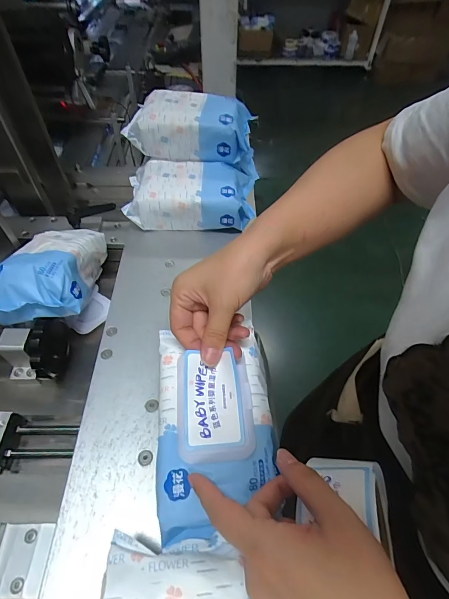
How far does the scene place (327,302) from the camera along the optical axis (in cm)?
158.3

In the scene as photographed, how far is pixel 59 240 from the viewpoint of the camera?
1.384 feet

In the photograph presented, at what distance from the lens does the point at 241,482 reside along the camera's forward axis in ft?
0.832

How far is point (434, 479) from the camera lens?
7.83 inches

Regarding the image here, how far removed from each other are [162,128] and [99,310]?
27.2 centimetres

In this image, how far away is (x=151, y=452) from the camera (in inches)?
12.67

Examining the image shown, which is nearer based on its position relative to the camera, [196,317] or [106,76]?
[196,317]

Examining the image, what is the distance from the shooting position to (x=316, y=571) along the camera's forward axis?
173 mm

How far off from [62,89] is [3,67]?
20.5 cm

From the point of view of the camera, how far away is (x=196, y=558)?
0.226 metres

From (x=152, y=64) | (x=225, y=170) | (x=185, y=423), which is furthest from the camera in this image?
(x=152, y=64)

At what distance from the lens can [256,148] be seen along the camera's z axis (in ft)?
8.398

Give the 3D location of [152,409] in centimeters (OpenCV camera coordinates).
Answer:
(-7.4, 11.4, 34.6)

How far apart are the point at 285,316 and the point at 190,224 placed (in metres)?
1.132

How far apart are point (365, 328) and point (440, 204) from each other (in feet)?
4.853

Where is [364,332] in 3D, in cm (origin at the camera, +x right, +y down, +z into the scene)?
(68.1, 16.1, 162.2)

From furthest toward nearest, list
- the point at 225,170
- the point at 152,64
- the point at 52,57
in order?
the point at 152,64 → the point at 52,57 → the point at 225,170

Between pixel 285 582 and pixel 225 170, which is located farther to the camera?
pixel 225 170

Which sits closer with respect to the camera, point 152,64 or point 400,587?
point 400,587

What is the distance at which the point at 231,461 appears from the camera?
258 mm

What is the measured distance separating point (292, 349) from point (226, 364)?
1351 millimetres

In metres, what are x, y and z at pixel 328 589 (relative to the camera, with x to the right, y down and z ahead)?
(0.052, 0.145, 0.168)

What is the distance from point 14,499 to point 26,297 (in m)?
0.203
